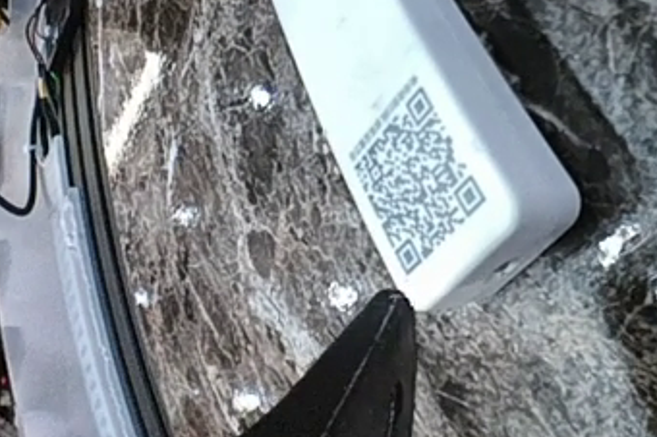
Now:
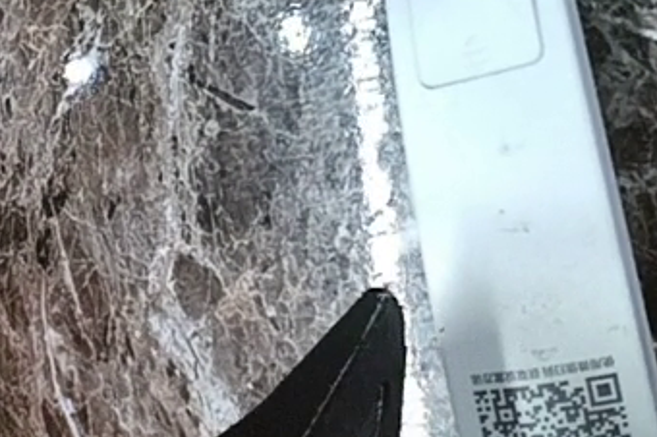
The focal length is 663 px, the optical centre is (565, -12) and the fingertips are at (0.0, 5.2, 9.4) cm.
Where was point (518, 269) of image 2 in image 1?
[347, 49]
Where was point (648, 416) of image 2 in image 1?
[454, 110]
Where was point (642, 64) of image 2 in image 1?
out of view
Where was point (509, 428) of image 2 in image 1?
[380, 183]
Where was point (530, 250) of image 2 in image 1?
[349, 31]
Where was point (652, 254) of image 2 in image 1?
[482, 6]
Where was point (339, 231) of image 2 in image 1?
[313, 138]
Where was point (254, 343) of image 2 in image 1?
[299, 267]
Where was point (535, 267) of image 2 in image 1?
[355, 41]
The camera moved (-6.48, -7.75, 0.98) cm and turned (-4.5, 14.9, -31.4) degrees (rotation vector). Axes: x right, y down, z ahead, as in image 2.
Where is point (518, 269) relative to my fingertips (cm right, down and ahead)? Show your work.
Same point in image 1: (347, 49)
Lens distortion: noticeable, but triangulation still works here
Corrected for the turn = (347, 49) rotated by (4.5, -14.9, 31.4) degrees = (156, -186)
Parallax in y = -186 - 269 = -455 px
Pixels from centre = -186 - (-12) = -174 px
Depth = (focal length * move down - pixels from centre * move ahead) / parallax = (663 * (-7.75) - (-174) * 0.98) / (-455) = (-5138.25 - (-170.52)) / (-455) = -4967.73 / (-455) = 10.9 cm
Right of the camera ~ -0.8 cm
Down from the camera ~ 4.9 cm
Offset = (right, down, depth) - fingertips = (-0.8, 4.9, 10.9) - (0.0, 5.2, 9.4) = (-0.8, -0.3, 1.5) cm
Between the fingers? maybe
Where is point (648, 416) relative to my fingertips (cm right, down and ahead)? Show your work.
Same point in image 1: (454, 110)
Lens distortion: too large to triangulate
Estimated depth ~ 9.2 cm
Right of the camera ~ 1.4 cm
Down from the camera ~ 7.0 cm
Offset = (right, down, depth) - fingertips = (1.4, 7.0, 9.2) - (0.0, 5.2, 9.4) = (1.4, 1.8, -0.2) cm
Between the fingers? maybe
